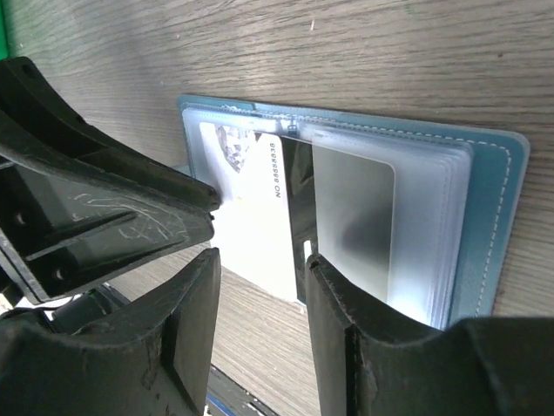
The side offset from the fingertips to the slate-blue soft card holder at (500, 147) works out to 6 cm right.
